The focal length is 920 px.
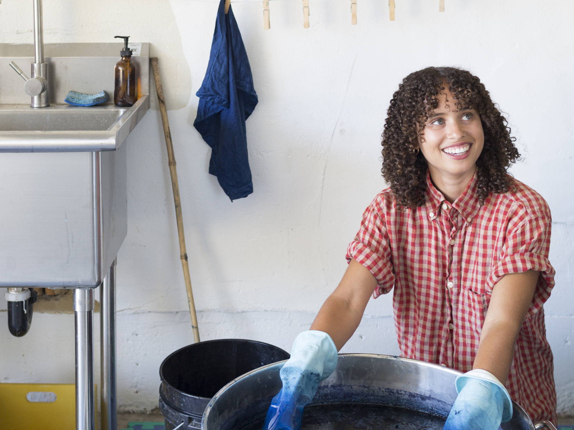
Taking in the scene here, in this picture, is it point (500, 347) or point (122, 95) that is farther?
point (122, 95)

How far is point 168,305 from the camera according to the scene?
3162mm

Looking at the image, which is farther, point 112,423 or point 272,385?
point 112,423

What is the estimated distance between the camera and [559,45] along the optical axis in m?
3.02

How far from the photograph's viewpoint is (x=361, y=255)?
7.02 ft

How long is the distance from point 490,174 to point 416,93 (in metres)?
0.25

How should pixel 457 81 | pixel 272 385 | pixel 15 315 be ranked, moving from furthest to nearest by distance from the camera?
pixel 15 315
pixel 457 81
pixel 272 385

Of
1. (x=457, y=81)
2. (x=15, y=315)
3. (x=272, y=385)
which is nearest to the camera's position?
(x=272, y=385)

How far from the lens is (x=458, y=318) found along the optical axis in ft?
7.09

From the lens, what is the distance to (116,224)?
101 inches

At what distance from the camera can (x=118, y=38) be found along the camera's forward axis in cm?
291

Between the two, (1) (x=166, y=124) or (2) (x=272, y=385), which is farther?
(1) (x=166, y=124)

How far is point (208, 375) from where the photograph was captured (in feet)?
8.67

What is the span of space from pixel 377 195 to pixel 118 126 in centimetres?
75

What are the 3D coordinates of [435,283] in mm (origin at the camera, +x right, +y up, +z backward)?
(350, -161, -2177)

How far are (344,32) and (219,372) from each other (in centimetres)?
116

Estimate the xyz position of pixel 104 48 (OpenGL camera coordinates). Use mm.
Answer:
(-583, 531, -2949)

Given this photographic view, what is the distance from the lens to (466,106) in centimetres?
207

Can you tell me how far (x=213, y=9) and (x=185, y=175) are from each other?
54 centimetres

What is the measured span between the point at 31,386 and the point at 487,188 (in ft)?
5.16

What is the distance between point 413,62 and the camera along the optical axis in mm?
3014

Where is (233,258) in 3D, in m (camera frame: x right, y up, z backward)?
(-0.18, -0.15, -3.15)

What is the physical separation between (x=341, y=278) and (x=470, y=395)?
173 centimetres
